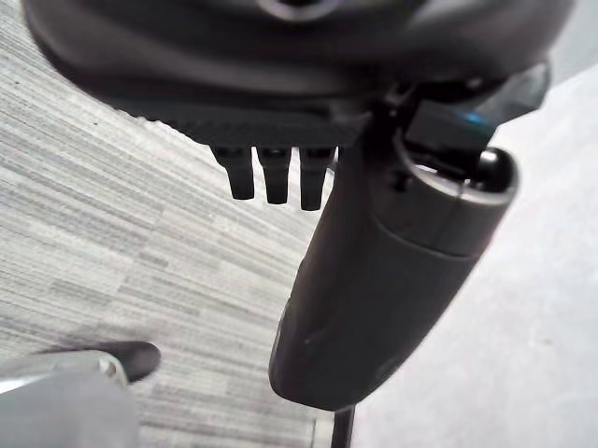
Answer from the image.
Q: distance between pixel (x=156, y=254) and pixel (x=414, y=412)?
(a) 63.4 cm (b) 6.0 cm (c) 13.1 cm (d) 28.9 cm

a

Need depth of pixel (x=146, y=310) from the camera.
(a) 196.9 cm (b) 55.2 cm (c) 84.4 cm (d) 128.9 cm

b

What is the depth value of pixel (x=207, y=322)?
(a) 110.8 cm (b) 61.5 cm

b

the depth at pixel (x=156, y=254)?
(a) 496.0 cm (b) 120.8 cm (c) 244.8 cm (d) 59.6 cm

d

With pixel (x=563, y=230) as zero, what's the depth of pixel (x=179, y=168)?
(a) 29.8 cm (b) 84.8 cm (c) 50.2 cm (d) 17.6 cm

d

In the actual world, pixel (x=179, y=168) is how far from pixel (x=207, y=322)?
(a) 100.6 cm (b) 22.7 cm (c) 61.2 cm (d) 37.3 cm

d

Depth estimate for pixel (x=414, y=412), please.
(a) 120.6 cm (b) 242.7 cm (c) 59.9 cm (d) 488.5 cm

c

